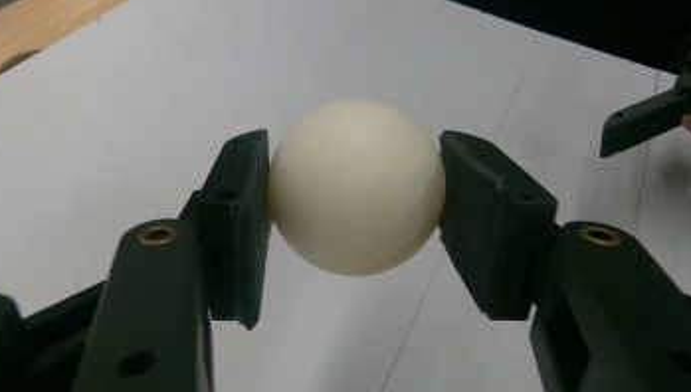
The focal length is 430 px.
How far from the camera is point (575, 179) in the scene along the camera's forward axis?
0.276 meters

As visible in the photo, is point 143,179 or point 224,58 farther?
point 224,58

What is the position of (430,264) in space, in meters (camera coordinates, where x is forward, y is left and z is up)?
(0.225, -0.044, -0.036)

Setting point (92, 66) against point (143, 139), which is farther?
point (92, 66)

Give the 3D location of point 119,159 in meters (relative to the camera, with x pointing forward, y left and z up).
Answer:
(0.240, 0.129, 0.021)

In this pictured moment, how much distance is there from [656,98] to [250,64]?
24.4cm

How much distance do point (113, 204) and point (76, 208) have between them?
19 mm

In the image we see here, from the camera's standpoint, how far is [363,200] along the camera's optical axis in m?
0.091

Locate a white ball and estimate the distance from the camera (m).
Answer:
[357,185], 0.091 m

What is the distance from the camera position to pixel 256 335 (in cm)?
19.0

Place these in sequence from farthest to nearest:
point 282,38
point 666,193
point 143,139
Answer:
1. point 282,38
2. point 666,193
3. point 143,139

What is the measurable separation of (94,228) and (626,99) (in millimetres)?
372

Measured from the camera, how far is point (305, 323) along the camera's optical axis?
0.646ft

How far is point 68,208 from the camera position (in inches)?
8.51

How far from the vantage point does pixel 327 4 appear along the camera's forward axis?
365mm

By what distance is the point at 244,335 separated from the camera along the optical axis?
190mm

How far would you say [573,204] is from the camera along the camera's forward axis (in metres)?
0.263

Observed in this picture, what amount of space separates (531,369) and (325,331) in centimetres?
9.6
